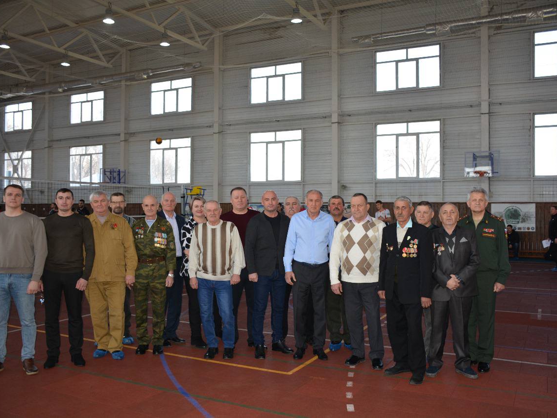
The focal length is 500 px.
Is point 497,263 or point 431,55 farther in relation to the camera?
point 431,55

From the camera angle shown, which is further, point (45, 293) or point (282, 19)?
point (282, 19)

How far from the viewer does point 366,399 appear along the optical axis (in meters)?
4.45

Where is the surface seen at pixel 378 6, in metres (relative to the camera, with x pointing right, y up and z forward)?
(3.67, 7.40, 18.20)

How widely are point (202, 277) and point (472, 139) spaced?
14164 millimetres

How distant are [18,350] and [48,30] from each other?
17.1m

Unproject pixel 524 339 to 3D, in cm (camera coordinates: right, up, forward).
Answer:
(325, -173, 656)

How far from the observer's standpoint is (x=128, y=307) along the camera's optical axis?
6.58 m

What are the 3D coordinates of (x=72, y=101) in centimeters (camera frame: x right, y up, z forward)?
(-1051, 549, 2563)

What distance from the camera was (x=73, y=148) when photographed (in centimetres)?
2541

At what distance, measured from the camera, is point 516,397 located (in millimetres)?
4476

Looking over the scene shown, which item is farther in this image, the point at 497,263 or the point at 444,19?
the point at 444,19

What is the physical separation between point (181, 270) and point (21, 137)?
24.8 meters

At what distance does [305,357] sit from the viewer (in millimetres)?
5778

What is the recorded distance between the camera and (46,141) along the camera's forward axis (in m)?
26.1

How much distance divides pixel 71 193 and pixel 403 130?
14.9 m

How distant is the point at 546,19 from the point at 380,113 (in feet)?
19.8

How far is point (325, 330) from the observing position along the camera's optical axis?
18.7ft

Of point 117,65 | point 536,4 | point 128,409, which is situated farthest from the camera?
point 117,65

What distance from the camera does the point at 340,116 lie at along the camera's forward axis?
753 inches

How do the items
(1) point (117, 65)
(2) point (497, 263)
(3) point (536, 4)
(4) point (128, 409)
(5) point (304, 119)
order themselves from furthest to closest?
(1) point (117, 65), (5) point (304, 119), (3) point (536, 4), (2) point (497, 263), (4) point (128, 409)

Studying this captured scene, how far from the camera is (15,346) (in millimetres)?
6176

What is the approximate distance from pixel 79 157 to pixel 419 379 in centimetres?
2356
